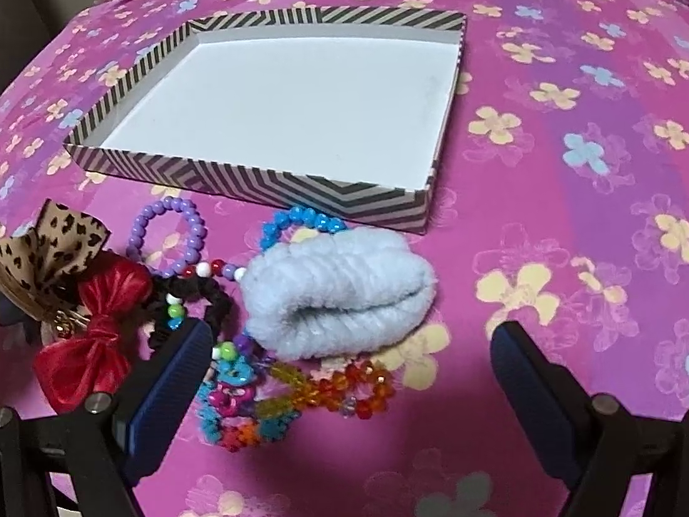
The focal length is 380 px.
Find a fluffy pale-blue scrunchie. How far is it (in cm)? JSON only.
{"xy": [341, 285], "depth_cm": 14.8}
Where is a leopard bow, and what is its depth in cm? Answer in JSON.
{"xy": [47, 253], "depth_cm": 16.7}
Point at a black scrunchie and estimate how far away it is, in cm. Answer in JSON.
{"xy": [194, 291], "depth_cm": 19.9}
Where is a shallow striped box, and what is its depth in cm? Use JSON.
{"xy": [253, 178], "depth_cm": 21.7}
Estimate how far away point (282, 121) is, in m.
0.29
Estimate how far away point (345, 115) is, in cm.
28.4
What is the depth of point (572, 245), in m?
0.19
